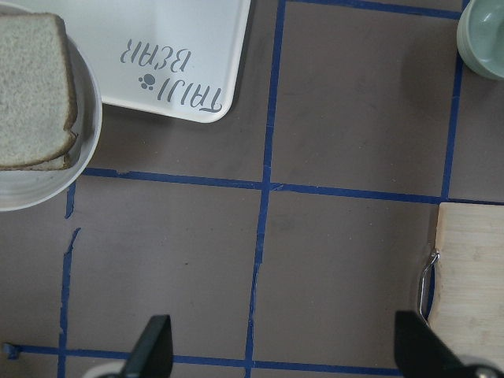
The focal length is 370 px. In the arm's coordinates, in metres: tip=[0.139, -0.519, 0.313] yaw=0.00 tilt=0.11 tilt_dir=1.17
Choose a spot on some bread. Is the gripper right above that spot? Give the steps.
Bread: at (37, 90)
Going straight down, the gripper lands at: (253, 231)
Gap right in the picture ≈ -0.188 m
Gap up in the picture ≈ 0.145 m
Picture right, in the arm's axes = (cos(yaw), sin(yaw)) = (cos(0.00), sin(0.00)) = (1.000, 0.000)
Picture up, in the arm's axes = (-sin(yaw), cos(yaw)) = (0.000, 1.000)
Move = gap right × picture right + gap up × picture up = -0.188 × (1.000, 0.000) + 0.145 × (0.000, 1.000) = (-0.188, 0.145) m
Goal = tip + move = (0.139, -0.519) + (-0.188, 0.145) = (-0.049, -0.374) m
Length of the move = √((-0.188)² + 0.145²) = 0.237 m
Lined up (within 0.02 m)? 0.237 ≥ 0.02, so no
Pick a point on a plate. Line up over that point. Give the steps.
Plate: at (24, 188)
Going straight down, the gripper lands at: (253, 231)
Gap right in the picture ≈ -0.229 m
Gap up in the picture ≈ 0.061 m
Picture right, in the arm's axes = (cos(yaw), sin(yaw)) = (cos(0.00), sin(0.00)) = (1.000, 0.000)
Picture up, in the arm's axes = (-sin(yaw), cos(yaw)) = (0.000, 1.000)
Move = gap right × picture right + gap up × picture up = -0.229 × (1.000, 0.000) + 0.061 × (0.000, 1.000) = (-0.229, 0.061) m
Goal = tip + move = (0.139, -0.519) + (-0.229, 0.061) = (-0.090, -0.458) m
Length of the move = √((-0.229)² + 0.061²) = 0.237 m
Lined up already (within 0.02 m)? 0.237 ≥ 0.02, so no
